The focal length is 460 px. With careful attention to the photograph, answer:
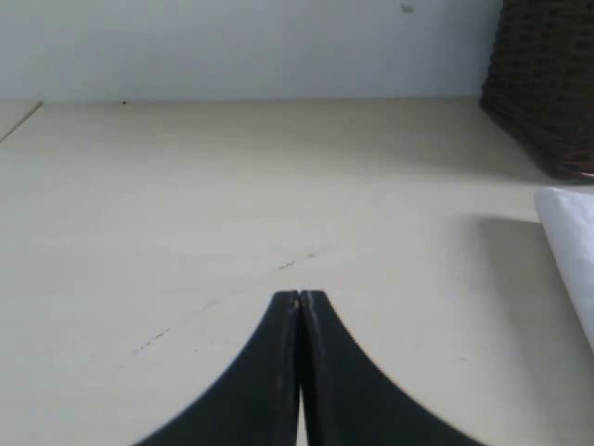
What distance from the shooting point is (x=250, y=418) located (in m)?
0.064

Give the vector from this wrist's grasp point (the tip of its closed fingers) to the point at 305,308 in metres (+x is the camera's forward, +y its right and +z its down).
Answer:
(-0.017, 0.001, -0.008)

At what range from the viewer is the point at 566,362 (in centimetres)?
30.5

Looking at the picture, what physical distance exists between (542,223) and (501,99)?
250mm

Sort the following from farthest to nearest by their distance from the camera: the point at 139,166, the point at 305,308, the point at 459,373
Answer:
1. the point at 139,166
2. the point at 459,373
3. the point at 305,308

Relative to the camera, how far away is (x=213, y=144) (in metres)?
0.556

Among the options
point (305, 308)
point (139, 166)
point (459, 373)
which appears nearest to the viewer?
point (305, 308)

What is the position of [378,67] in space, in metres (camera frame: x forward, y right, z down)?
(0.647, 0.117, -0.190)

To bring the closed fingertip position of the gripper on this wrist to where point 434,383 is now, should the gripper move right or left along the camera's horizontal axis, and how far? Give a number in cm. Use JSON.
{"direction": "right", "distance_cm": 8.7}

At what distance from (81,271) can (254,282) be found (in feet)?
0.470

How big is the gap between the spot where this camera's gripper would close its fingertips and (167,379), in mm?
213

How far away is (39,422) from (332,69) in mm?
532

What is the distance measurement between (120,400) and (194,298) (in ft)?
0.288

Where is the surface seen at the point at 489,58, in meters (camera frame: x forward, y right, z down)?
(0.642, 0.270, -0.201)

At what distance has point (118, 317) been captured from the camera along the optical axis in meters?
0.338

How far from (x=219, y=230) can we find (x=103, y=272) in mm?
102

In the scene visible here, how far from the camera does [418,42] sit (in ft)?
2.057

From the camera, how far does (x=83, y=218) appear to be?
0.436 m

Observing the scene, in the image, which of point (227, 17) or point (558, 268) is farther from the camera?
point (227, 17)

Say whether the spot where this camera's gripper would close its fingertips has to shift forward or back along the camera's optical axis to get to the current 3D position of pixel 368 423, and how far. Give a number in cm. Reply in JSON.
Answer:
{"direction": "back", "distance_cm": 5.7}

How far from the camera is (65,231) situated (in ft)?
1.378

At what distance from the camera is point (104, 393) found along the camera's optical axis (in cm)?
28.9

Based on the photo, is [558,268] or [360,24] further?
[360,24]

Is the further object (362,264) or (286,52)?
(286,52)

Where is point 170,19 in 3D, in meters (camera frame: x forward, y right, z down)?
(0.600, -0.163, -0.239)

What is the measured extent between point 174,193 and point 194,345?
0.194 meters

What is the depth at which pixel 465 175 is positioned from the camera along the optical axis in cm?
49.7
